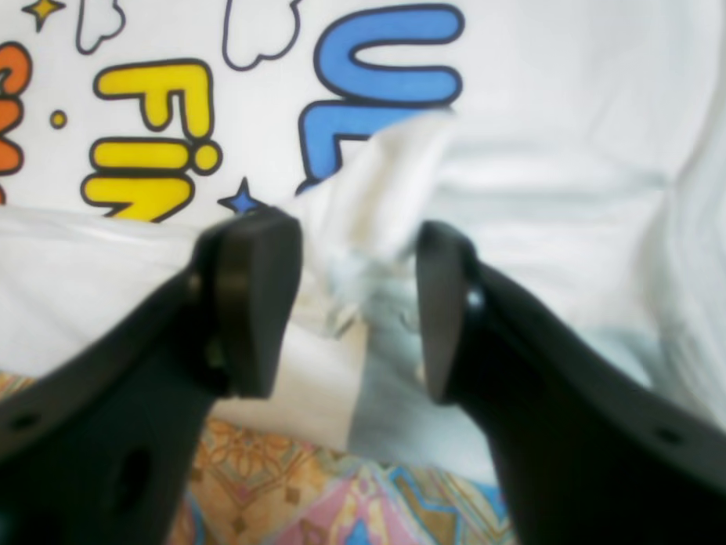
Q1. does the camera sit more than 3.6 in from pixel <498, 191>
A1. yes

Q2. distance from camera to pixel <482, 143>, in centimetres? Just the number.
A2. 17.6

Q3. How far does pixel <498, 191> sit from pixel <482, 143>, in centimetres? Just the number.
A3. 2.2

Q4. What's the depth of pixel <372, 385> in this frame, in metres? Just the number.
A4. 0.176

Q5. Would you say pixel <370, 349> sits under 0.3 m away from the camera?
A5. yes

